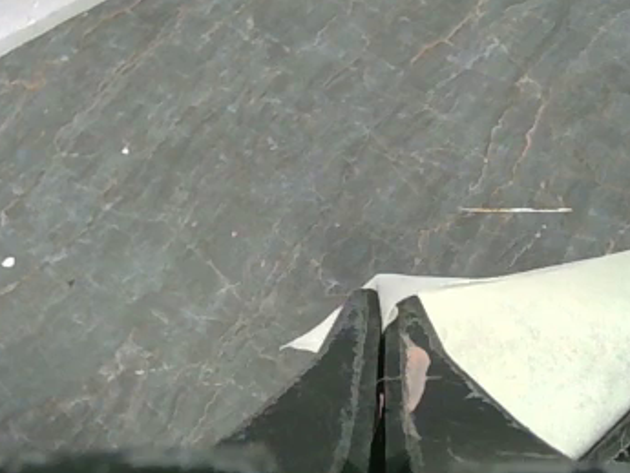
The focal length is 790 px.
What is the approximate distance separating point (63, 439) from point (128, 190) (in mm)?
154

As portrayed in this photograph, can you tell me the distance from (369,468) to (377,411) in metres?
0.013

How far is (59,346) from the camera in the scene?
469 mm

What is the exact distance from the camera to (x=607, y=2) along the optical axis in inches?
21.37

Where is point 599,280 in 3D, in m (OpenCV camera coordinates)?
(0.064, 0.010, 0.171)

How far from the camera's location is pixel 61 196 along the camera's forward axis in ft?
1.684

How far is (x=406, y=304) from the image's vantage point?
0.441 ft

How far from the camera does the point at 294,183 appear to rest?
0.501m

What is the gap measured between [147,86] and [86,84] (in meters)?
0.042

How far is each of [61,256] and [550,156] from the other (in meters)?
0.309

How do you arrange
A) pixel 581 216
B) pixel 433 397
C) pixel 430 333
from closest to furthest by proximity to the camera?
1. pixel 433 397
2. pixel 430 333
3. pixel 581 216

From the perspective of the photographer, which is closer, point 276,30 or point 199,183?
point 199,183

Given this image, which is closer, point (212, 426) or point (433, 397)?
point (433, 397)

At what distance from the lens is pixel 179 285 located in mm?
478

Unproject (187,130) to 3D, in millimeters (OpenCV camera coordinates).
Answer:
(-82, -70, 526)

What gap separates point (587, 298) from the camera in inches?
6.67

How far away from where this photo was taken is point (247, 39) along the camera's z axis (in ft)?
1.822

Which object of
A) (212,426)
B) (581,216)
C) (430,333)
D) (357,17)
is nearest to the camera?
(430,333)

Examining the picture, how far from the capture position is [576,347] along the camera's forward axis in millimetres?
168

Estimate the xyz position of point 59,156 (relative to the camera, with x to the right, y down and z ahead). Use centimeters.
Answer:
(-16.3, -5.2, 52.6)

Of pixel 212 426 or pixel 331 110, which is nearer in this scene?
pixel 212 426

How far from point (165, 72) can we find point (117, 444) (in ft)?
0.816

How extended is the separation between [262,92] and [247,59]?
31mm
